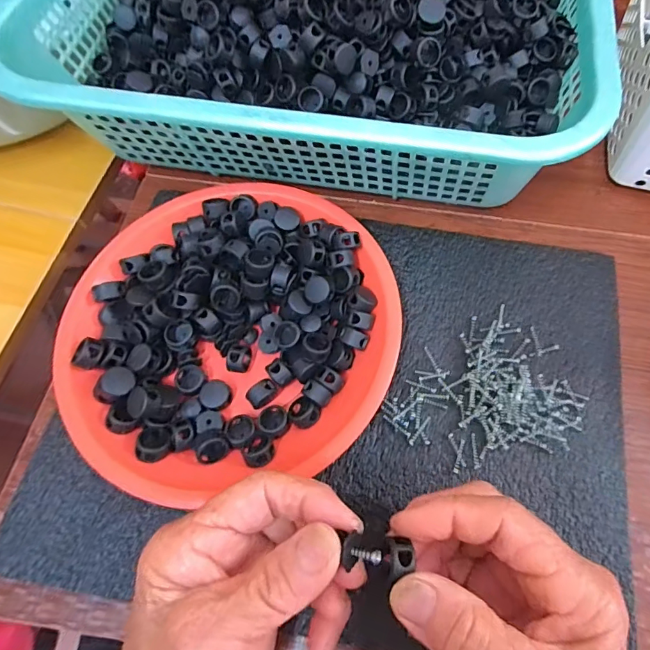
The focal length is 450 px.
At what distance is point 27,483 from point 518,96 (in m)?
0.371

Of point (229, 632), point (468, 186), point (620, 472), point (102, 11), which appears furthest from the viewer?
point (102, 11)

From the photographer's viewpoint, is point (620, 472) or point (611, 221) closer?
point (620, 472)

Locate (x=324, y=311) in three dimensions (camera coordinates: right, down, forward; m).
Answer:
(0.002, -0.010, 0.285)

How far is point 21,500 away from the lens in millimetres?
286

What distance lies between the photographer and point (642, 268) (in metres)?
0.293

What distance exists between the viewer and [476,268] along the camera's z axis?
0.299 metres

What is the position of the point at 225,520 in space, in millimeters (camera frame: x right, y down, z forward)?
(-38, 78, 198)

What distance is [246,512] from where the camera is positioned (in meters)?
0.200

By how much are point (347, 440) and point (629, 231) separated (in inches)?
10.18

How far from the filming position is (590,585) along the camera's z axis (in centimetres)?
16.1

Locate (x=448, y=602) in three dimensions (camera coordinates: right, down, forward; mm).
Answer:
(48, 103, 172)

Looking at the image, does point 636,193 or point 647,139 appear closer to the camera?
point 647,139

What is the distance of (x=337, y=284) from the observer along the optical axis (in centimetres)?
28.0

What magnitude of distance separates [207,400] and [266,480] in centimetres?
8.8

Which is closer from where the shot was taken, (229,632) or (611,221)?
(229,632)

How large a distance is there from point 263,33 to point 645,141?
0.867 feet

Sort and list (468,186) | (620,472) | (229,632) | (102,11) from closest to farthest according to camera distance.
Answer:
(229,632) < (620,472) < (468,186) < (102,11)

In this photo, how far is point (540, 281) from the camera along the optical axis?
290 mm

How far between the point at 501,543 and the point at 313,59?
10.68 inches

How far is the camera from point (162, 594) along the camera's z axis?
186 mm

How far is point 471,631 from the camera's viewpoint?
6.51 inches

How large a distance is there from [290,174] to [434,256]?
0.395 ft
